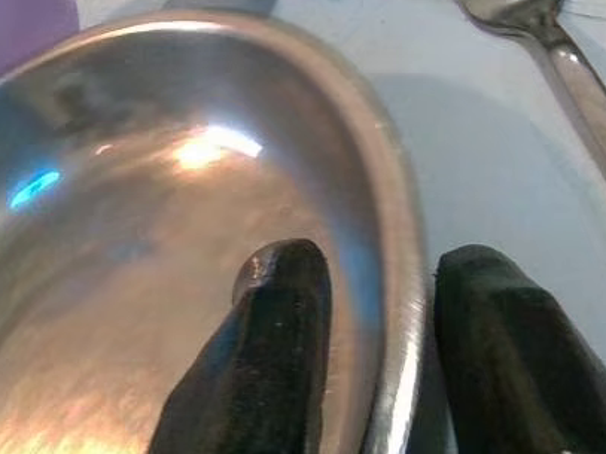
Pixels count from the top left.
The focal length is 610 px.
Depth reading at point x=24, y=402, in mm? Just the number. 145
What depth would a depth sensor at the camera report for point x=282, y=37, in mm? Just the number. 127
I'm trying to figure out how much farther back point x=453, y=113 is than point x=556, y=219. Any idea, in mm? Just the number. 23
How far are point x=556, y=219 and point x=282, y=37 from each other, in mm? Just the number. 66
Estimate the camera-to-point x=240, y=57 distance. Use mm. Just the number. 136
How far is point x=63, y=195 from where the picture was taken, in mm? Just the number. 175
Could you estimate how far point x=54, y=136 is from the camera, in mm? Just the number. 173
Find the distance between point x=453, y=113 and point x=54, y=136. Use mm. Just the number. 110
